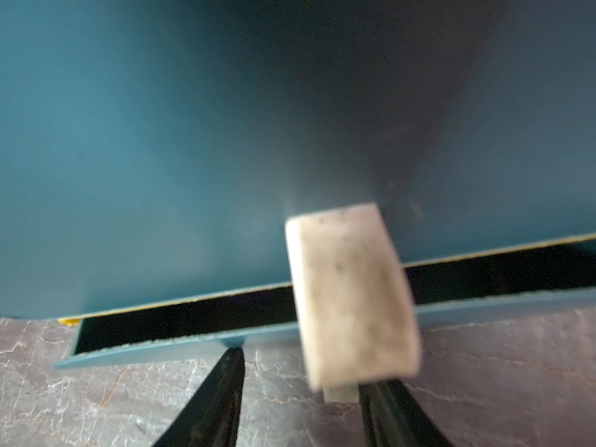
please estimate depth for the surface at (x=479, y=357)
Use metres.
About 0.125 metres from the camera.
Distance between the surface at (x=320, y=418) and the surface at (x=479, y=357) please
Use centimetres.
Looks like 8.3 centimetres.
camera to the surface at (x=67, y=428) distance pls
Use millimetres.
Estimated at 138 millimetres.
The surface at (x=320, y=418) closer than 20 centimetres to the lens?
Yes
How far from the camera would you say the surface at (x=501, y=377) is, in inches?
I'd estimate 4.8 inches.
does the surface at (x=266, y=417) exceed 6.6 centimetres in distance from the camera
Yes
